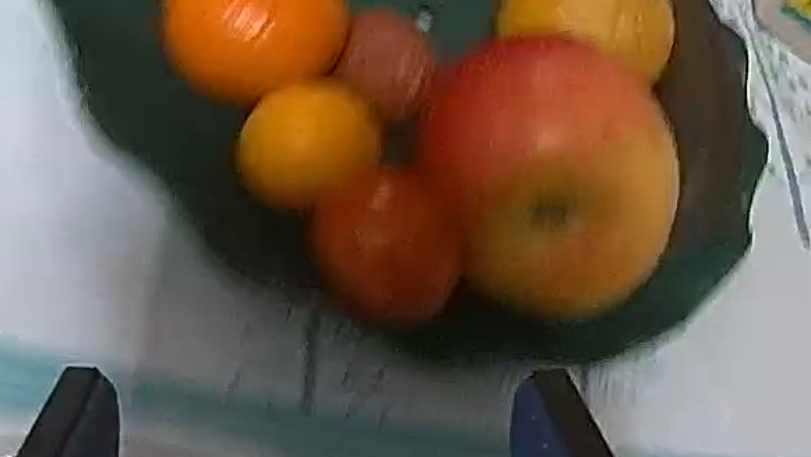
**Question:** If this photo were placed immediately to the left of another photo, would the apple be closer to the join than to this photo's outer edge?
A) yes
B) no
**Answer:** A

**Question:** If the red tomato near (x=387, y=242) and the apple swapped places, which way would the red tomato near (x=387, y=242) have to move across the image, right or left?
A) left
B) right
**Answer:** B

